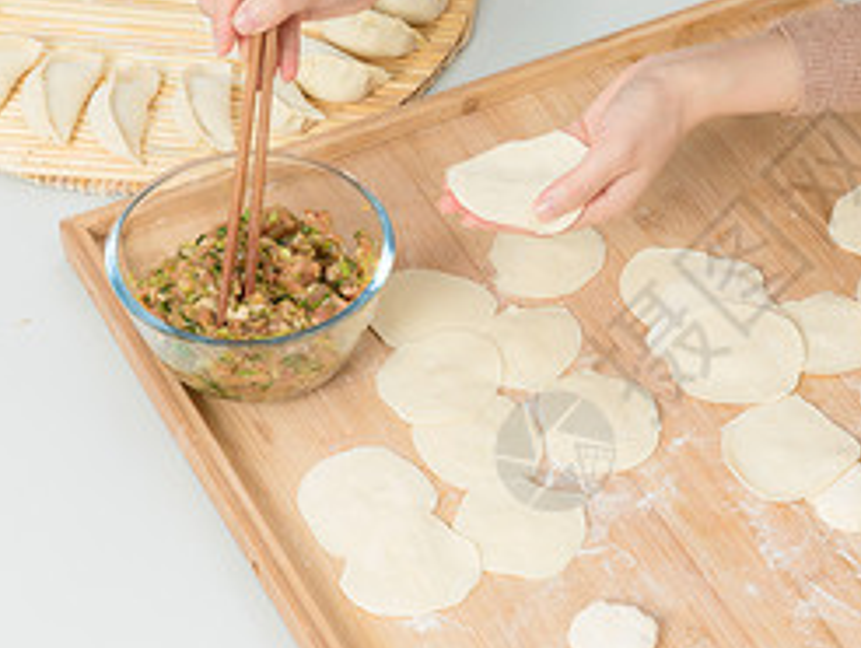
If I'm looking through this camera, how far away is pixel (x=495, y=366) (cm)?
Seen from the camera, pixel (x=495, y=366) lies at a depth of 146.5 cm.
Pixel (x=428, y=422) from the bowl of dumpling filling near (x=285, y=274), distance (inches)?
Between pixel (x=428, y=422) and the bowl of dumpling filling near (x=285, y=274), the distance is 4.3 in.
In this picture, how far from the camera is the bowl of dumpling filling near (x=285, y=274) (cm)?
The camera is separated from the bowl of dumpling filling near (x=285, y=274) by 143.3 cm.
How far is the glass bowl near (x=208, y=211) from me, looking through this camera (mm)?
The depth of the glass bowl near (x=208, y=211) is 1510 mm.
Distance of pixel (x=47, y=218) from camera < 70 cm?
no
